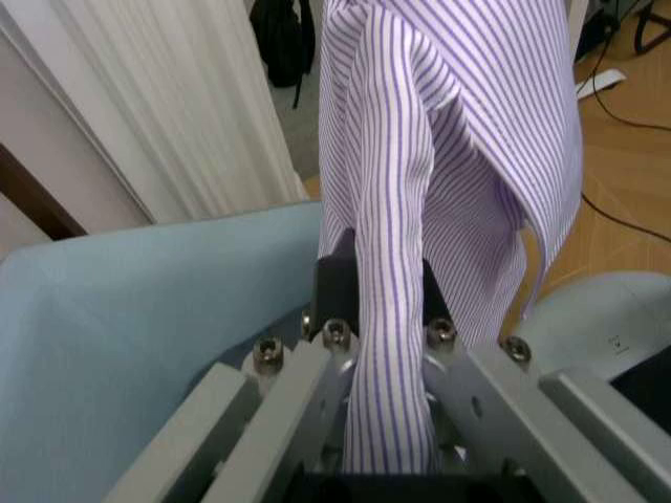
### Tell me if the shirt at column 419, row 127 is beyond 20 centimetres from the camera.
no

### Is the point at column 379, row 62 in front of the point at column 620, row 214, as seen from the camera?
yes

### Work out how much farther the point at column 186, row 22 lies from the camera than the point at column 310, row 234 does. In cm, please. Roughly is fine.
~27 centimetres

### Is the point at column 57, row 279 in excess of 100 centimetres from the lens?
no

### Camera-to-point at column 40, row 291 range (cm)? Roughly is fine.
~55 centimetres

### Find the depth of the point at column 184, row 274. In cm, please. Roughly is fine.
~63 centimetres

